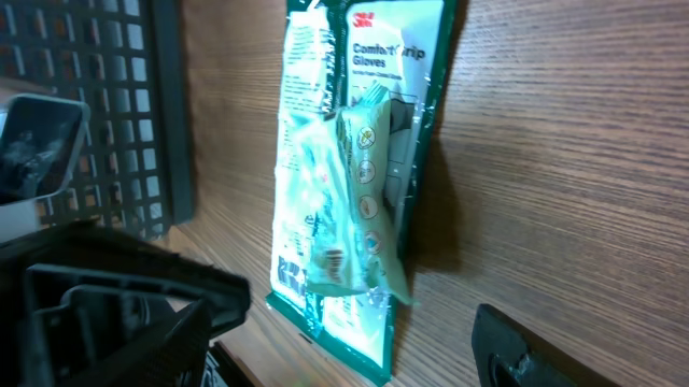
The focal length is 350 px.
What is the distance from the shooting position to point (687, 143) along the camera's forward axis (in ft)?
0.403

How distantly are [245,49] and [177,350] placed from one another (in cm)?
30.6

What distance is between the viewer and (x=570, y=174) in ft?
0.495

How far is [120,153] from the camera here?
1.340 ft

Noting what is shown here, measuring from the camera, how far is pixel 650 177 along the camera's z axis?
131 mm

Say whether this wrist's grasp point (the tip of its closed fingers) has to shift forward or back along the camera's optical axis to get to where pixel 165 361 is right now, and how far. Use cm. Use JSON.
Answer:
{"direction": "back", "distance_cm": 2.3}

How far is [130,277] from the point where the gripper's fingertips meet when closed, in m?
0.092

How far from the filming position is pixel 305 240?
0.905 ft

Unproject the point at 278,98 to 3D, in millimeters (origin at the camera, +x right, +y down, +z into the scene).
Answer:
(-54, -82, 301)

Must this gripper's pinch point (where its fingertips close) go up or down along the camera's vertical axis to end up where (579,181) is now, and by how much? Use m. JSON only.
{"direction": "up", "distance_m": 0.040}

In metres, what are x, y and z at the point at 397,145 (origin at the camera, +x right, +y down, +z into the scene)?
(0.031, -0.026, 0.192)

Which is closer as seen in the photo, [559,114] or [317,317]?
[559,114]

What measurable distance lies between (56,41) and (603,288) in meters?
0.498

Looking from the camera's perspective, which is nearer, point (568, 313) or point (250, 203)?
point (568, 313)

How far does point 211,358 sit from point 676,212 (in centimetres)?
53.8

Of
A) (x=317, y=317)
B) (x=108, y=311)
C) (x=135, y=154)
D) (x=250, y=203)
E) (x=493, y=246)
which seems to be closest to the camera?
(x=108, y=311)

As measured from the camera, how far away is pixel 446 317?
0.211m

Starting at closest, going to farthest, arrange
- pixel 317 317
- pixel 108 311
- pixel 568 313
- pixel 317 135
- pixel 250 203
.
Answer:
1. pixel 108 311
2. pixel 568 313
3. pixel 317 135
4. pixel 317 317
5. pixel 250 203

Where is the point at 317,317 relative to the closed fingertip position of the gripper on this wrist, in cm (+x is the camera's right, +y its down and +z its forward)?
(-2.0, 6.9, 19.4)

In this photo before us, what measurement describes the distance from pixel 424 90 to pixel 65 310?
0.184 metres

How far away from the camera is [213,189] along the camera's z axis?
1.430 ft

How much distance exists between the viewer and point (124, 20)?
39.3 centimetres

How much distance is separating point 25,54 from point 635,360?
522 mm

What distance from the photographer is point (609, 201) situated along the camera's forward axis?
142mm

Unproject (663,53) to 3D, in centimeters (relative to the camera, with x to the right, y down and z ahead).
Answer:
(11.5, -5.0, 12.3)

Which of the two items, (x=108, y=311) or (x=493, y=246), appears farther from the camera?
(x=493, y=246)

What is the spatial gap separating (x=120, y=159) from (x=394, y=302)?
364 millimetres
